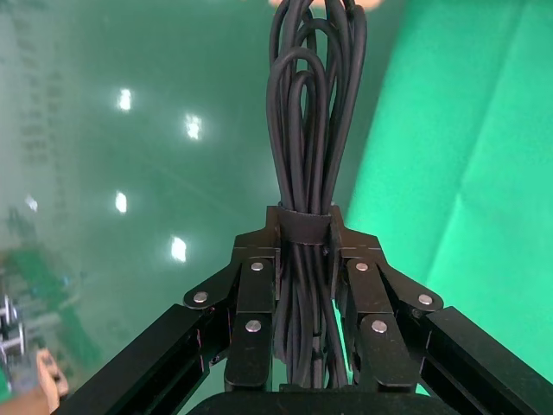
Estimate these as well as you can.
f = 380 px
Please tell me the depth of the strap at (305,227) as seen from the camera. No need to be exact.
I'd say 15 cm.

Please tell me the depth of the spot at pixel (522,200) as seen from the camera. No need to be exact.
I'd say 31 cm.

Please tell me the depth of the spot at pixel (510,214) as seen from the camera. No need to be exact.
I'd say 32 cm.

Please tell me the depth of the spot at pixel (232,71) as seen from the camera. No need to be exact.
I'd say 54 cm.

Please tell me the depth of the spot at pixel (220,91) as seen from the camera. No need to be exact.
I'd say 56 cm.

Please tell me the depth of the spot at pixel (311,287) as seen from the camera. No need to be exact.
I'd say 15 cm.

